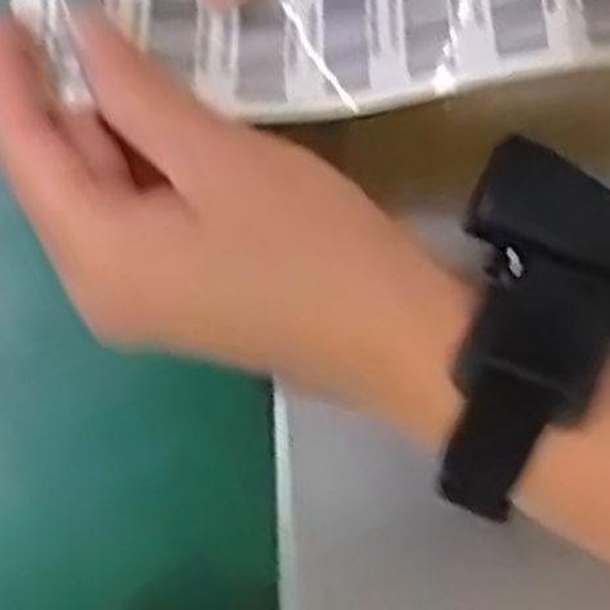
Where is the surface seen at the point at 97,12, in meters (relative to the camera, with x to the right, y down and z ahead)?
(-0.057, -0.081, 0.303)

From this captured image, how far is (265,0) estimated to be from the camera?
316 millimetres

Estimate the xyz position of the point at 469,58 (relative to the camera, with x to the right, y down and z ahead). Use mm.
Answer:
(45, -67, 282)

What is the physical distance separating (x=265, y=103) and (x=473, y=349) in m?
0.096

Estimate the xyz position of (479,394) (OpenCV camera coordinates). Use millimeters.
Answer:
(44, 23, 260)

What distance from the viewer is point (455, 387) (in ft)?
0.857

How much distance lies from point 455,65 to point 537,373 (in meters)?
0.088

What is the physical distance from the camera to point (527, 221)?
29.2cm

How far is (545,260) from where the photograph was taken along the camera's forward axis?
0.290 metres

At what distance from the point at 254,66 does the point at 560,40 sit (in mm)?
89

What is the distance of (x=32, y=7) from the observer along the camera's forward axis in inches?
12.08

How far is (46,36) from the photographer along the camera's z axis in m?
0.306

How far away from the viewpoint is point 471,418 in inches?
10.32

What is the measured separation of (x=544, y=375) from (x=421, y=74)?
0.297ft

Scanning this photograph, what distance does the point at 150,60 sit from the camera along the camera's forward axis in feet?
0.994

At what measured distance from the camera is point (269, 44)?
310mm
